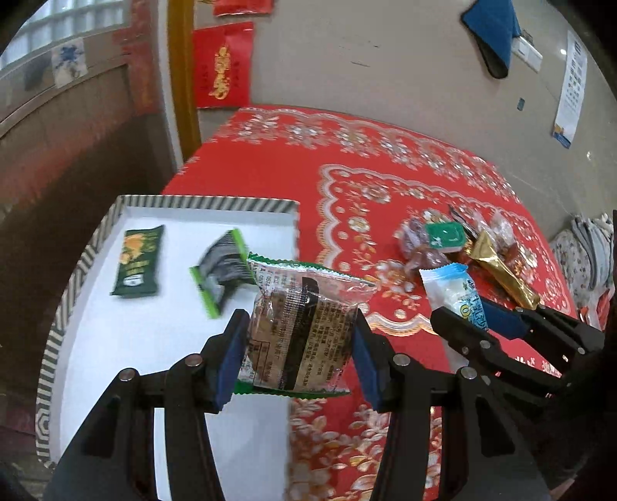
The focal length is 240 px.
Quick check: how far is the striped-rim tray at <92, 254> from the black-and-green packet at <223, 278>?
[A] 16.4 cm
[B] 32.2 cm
A
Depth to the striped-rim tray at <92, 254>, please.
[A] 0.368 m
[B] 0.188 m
B
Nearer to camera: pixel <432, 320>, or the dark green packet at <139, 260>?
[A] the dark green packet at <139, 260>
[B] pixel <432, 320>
B
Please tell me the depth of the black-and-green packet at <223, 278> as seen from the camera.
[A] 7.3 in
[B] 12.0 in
A
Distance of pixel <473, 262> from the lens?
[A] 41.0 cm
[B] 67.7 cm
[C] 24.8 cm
C
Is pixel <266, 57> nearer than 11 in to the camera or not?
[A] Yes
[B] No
B
